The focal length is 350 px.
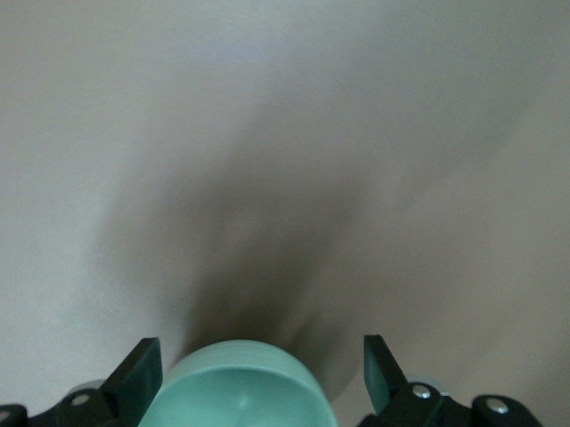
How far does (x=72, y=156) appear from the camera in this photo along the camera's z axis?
206 mm

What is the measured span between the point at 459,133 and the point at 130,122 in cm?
20.2

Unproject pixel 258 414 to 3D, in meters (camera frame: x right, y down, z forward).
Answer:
(-0.019, 0.137, 0.234)

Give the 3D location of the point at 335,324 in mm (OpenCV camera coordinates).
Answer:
(36, 82, 259)

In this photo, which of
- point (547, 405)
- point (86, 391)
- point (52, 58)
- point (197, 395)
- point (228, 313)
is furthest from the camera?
point (547, 405)

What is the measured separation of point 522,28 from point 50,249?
1.058 ft

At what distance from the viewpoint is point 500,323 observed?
0.887 ft

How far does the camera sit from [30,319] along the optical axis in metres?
0.239

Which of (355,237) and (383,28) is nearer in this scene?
(383,28)

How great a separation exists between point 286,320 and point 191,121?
6.00 inches

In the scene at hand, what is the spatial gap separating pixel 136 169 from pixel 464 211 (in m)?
0.218

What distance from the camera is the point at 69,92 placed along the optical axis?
19.5 centimetres

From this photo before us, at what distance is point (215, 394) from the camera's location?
22.8 cm

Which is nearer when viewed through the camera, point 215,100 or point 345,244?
point 215,100

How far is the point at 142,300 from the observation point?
0.240m

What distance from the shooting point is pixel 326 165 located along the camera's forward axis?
0.219 meters

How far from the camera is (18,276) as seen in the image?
228mm

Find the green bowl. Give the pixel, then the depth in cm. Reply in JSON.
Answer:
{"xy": [236, 387], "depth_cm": 23.0}
